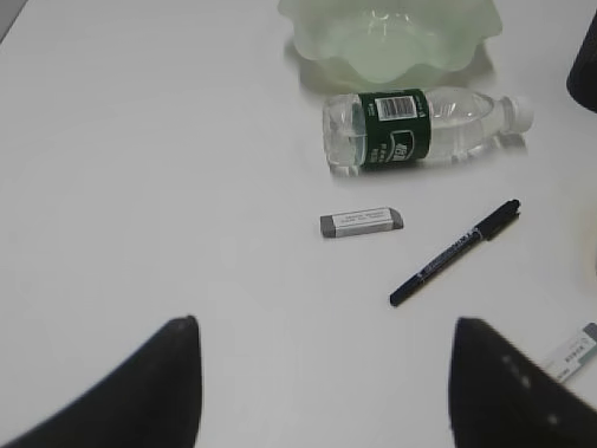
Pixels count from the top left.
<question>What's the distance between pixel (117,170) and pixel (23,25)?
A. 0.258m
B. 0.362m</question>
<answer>A</answer>
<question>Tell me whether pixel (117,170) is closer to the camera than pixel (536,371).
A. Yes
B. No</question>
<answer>B</answer>
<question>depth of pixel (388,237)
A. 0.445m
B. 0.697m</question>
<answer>A</answer>
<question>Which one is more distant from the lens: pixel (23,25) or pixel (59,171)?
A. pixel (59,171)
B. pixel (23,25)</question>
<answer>B</answer>
